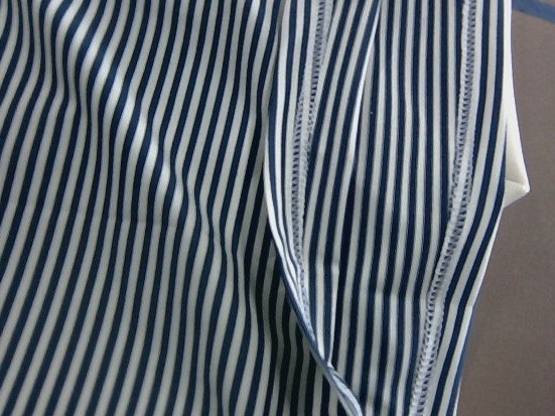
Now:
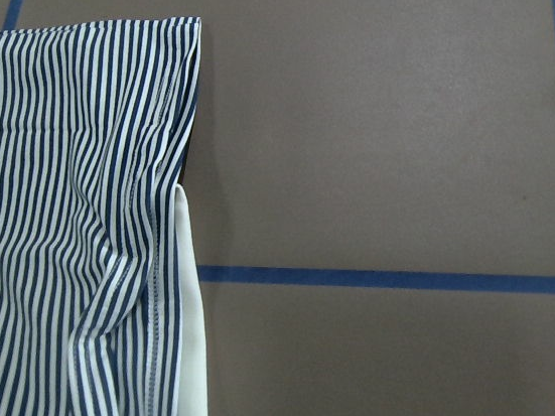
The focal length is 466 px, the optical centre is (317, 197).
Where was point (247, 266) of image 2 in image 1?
out of view
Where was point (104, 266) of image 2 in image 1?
out of view
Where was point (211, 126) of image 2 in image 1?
out of view
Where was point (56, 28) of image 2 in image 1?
out of view
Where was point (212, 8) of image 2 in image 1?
out of view
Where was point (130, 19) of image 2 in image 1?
out of view
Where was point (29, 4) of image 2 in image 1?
out of view
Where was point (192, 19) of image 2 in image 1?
out of view
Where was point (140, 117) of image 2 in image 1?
out of view
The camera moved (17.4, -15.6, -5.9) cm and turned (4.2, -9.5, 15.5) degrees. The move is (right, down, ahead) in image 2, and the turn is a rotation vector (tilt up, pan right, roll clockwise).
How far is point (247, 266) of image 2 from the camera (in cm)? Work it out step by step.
Match in image 1: out of view, so can't triangulate
Depth ≈ 28.3 cm
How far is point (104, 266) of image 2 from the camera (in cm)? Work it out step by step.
Match in image 1: out of view, so can't triangulate
Depth ≈ 26.5 cm
